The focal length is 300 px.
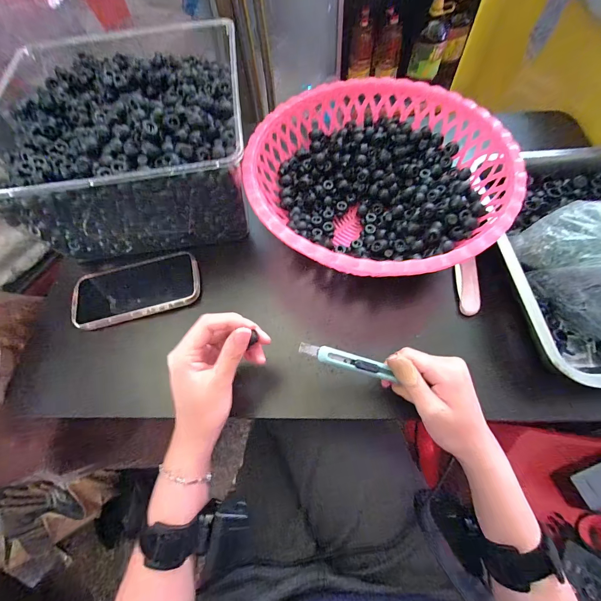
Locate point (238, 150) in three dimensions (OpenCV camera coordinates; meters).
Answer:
(-0.063, -0.152, 0.309)

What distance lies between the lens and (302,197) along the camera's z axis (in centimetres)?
42.0

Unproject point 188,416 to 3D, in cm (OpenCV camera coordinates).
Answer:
(-9.7, 10.1, 26.4)

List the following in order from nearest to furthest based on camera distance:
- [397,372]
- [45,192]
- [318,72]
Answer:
[397,372]
[45,192]
[318,72]

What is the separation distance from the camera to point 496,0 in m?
0.835

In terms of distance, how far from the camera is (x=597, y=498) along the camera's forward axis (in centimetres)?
47.7

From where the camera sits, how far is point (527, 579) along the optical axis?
256 mm

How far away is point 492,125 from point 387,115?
0.141 meters

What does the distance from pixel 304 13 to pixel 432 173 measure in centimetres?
118.8

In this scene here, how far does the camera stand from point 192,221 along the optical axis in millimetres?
382

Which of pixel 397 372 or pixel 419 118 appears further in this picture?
pixel 419 118

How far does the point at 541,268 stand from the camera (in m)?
0.353

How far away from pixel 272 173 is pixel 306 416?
0.328m

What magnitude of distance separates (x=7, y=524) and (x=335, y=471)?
38.58 inches

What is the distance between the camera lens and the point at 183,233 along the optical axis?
15.90 inches

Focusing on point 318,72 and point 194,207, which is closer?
point 194,207

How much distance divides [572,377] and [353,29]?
184.5 cm

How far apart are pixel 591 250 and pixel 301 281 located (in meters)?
0.330

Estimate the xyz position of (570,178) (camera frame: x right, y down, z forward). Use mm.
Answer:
(375, -170, 424)

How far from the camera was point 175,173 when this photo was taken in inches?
11.79

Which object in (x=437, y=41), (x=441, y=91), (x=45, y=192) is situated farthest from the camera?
(x=437, y=41)

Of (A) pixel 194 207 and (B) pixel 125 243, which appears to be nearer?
(A) pixel 194 207

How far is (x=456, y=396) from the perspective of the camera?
266mm
